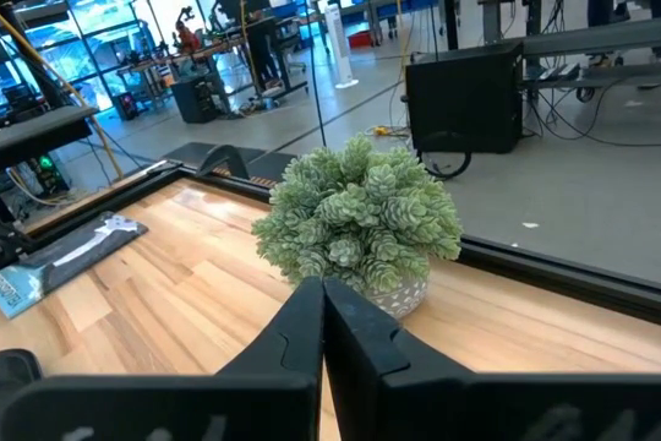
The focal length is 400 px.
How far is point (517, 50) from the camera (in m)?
2.07
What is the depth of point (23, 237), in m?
0.68
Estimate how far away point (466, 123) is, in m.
2.27
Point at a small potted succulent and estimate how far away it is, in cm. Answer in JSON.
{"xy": [359, 222], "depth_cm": 26.0}
